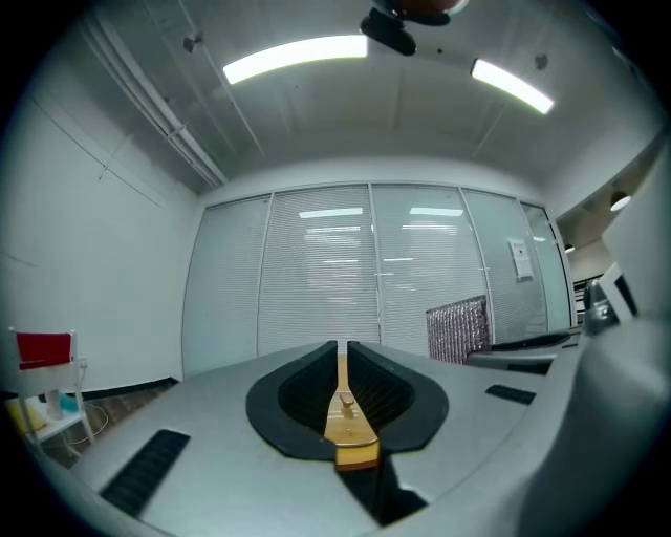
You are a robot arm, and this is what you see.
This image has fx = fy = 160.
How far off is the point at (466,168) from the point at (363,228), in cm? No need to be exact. 164 centimetres
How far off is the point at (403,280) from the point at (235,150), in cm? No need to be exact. 279 centimetres
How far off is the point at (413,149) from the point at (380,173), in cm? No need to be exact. 68 centimetres
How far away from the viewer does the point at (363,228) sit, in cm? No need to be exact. 138 centimetres
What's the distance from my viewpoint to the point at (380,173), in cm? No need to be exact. 151 centimetres
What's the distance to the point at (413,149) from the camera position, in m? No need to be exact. 1.58 metres
